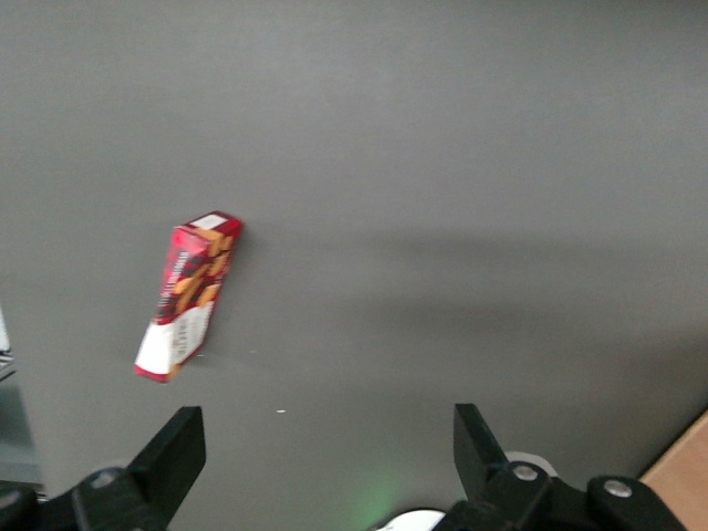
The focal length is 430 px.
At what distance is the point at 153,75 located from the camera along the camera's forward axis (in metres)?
0.522

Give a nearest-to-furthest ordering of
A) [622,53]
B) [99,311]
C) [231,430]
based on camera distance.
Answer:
1. [622,53]
2. [99,311]
3. [231,430]

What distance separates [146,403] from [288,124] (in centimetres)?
49.1

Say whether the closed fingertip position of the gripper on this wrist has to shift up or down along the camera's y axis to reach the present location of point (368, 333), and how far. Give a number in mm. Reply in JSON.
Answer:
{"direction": "down", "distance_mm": 36}

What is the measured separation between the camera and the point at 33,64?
52.9 centimetres

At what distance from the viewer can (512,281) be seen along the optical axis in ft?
1.865

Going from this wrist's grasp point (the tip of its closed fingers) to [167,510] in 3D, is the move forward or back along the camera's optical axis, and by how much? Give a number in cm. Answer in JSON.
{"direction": "back", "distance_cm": 4.5}

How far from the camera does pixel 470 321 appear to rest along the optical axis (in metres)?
0.592

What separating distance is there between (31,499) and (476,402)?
607 millimetres

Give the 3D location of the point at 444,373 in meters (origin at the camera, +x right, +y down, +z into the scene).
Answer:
(0.126, 0.148, 0.621)

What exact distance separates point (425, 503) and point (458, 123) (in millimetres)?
590

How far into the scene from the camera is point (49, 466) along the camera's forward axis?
74.3cm

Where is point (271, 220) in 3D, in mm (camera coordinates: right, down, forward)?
(-113, -67, 568)

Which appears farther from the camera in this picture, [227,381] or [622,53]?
[227,381]

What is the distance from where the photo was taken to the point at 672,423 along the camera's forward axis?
2.022 feet

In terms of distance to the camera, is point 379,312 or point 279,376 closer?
point 379,312

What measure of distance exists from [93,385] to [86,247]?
233 mm

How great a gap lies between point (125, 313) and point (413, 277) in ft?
1.396

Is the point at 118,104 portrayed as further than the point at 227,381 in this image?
No

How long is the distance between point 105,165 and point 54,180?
79mm

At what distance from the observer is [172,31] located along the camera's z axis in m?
0.504

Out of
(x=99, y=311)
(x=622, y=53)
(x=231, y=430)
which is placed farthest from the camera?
(x=231, y=430)

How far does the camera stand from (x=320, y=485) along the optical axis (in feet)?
2.318

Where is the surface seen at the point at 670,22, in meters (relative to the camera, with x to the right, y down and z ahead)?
(0.338, -0.268, 0.463)

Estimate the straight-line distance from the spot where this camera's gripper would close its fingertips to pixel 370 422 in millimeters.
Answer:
527

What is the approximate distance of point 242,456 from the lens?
0.701m

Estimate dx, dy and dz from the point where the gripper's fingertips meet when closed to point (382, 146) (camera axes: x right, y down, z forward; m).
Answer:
(0.043, -0.206, 0.364)
